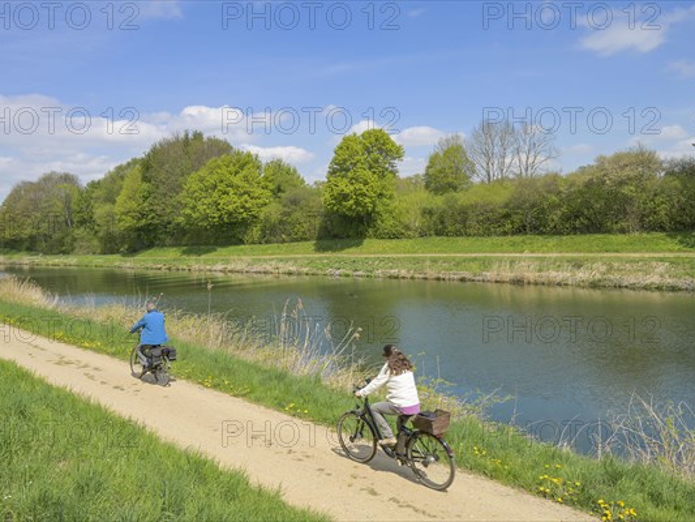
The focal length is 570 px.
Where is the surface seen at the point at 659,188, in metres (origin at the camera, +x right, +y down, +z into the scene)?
(21.67, -5.03, 39.77)

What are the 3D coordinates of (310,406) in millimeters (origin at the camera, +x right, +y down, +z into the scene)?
(-640, 2549, 10049)

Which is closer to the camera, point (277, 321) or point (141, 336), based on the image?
point (141, 336)

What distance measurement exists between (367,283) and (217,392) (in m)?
28.6

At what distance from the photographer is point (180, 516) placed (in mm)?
4904

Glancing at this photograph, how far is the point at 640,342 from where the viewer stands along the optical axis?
18966 millimetres

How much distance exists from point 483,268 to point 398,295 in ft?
29.9

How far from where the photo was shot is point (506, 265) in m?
37.9

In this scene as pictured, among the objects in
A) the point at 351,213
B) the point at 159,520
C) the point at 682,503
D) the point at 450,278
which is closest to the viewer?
the point at 159,520

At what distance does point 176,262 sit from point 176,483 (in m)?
57.8

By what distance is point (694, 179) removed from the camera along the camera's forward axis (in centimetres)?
3982

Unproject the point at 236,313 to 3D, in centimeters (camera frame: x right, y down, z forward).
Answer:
(-528, 252, 2735)

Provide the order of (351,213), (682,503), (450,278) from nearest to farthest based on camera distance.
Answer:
1. (682,503)
2. (450,278)
3. (351,213)

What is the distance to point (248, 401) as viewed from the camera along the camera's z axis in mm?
10647

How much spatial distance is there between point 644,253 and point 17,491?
38600 millimetres

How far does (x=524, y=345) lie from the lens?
19.2m

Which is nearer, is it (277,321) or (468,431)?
(468,431)

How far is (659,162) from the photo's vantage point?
42264 millimetres

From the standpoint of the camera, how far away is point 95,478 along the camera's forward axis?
5.35m

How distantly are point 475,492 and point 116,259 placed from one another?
70.5 m

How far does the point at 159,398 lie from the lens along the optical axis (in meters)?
10.7

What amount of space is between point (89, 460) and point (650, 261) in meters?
34.0

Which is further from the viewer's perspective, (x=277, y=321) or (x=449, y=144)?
(x=449, y=144)
